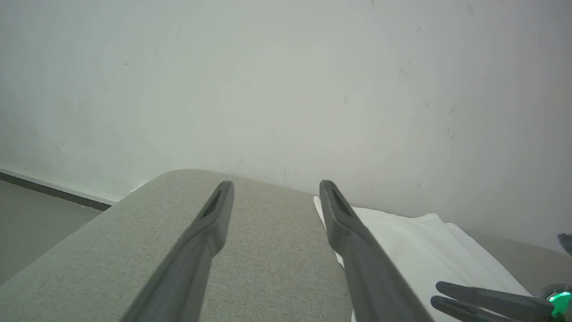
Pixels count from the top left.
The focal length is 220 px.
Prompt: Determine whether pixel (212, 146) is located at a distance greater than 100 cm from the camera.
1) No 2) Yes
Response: 1

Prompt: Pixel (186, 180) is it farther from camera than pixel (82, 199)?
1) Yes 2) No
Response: 2

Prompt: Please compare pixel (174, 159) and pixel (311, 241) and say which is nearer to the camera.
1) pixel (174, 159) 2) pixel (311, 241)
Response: 2

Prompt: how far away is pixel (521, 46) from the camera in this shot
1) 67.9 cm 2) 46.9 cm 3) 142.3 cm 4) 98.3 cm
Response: 2

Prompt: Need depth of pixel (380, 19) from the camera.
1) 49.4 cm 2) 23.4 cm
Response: 1

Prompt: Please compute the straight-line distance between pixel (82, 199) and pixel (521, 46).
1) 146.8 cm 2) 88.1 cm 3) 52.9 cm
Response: 1

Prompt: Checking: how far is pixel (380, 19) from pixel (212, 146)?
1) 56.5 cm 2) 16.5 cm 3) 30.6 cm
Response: 1

